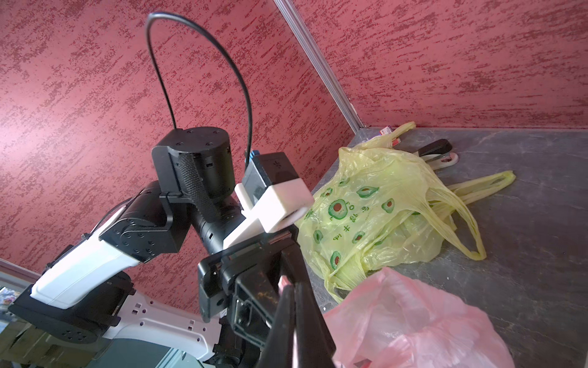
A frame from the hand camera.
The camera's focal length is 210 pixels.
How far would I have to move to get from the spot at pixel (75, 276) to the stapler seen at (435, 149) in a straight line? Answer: about 691 millimeters
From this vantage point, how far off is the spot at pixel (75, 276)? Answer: about 264 millimeters
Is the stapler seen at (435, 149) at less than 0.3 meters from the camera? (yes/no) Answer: no
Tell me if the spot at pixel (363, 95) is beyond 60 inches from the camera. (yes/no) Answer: no
